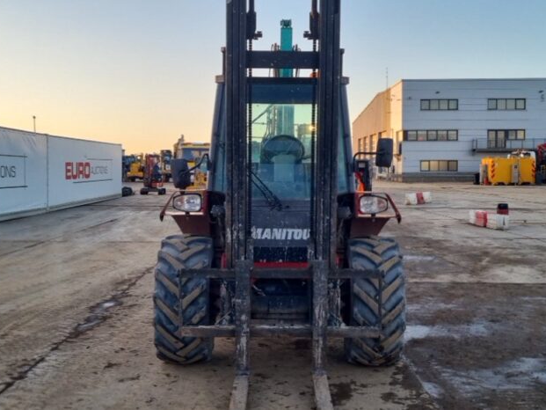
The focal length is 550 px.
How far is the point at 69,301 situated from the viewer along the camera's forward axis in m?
7.65

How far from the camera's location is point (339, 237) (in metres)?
5.15

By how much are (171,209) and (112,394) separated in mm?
1776

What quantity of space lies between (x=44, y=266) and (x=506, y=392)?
28.6ft

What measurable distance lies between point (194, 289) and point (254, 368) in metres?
1.03

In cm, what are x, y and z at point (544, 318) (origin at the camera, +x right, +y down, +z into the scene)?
(339, 142, 685)

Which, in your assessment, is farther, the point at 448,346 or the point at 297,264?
the point at 448,346

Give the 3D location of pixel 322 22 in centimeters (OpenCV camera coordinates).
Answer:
(39, -146, 436)

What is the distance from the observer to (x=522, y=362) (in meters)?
5.28

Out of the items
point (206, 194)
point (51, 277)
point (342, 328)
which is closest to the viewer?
point (342, 328)

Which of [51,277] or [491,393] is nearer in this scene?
[491,393]

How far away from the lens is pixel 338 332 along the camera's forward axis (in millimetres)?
4130

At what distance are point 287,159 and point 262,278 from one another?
1.18 m

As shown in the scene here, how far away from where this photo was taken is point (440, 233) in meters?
15.5

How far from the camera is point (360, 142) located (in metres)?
77.8

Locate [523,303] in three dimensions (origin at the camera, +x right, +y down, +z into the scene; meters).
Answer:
(3.52, 1.38, 7.69)

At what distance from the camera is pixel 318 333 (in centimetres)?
409

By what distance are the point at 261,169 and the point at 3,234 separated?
1265 cm

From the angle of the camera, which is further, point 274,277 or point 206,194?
point 206,194

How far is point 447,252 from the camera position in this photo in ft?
40.4

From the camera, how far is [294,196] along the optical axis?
194 inches

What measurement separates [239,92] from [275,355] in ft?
8.40

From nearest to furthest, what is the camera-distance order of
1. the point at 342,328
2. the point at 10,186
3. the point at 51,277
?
the point at 342,328 → the point at 51,277 → the point at 10,186
